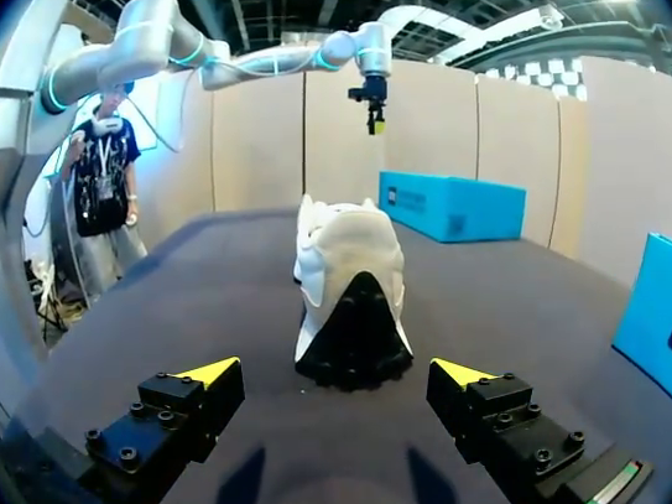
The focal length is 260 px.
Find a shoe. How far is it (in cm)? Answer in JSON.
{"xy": [353, 342], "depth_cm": 17.1}
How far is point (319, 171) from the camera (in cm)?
171.6
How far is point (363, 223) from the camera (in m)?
0.159
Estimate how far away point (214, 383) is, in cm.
8.7
